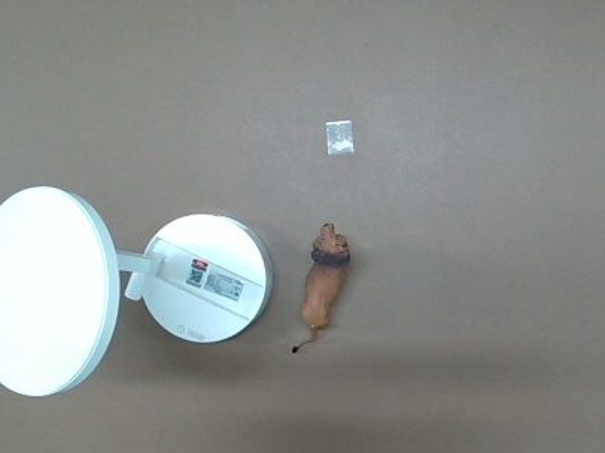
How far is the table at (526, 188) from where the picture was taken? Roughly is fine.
21 inches
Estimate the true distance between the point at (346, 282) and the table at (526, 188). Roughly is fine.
7 inches
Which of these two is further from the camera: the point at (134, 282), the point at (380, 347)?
the point at (380, 347)
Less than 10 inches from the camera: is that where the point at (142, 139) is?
no
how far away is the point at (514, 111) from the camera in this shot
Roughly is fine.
21 inches
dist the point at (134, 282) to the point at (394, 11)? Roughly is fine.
13 inches
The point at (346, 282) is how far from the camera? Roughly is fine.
21 inches
